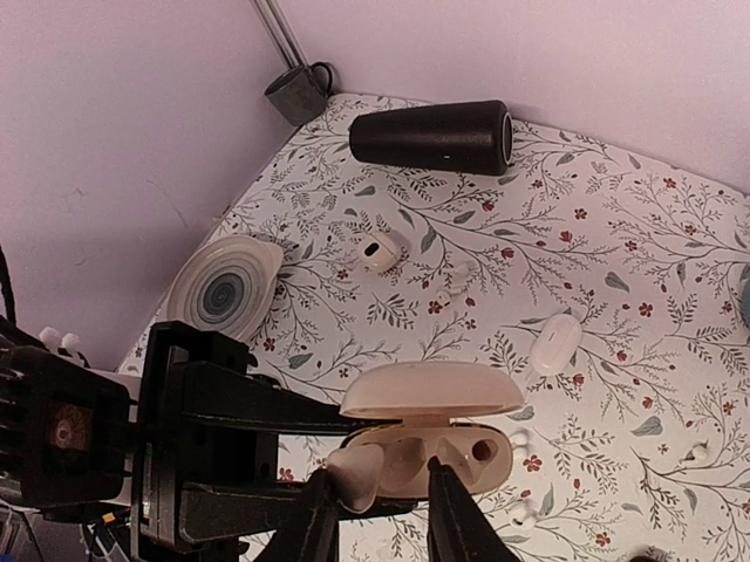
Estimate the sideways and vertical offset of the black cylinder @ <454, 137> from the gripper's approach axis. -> 9.5 cm to the right, 4.8 cm up
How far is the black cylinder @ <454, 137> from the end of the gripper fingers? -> ~43.5 cm
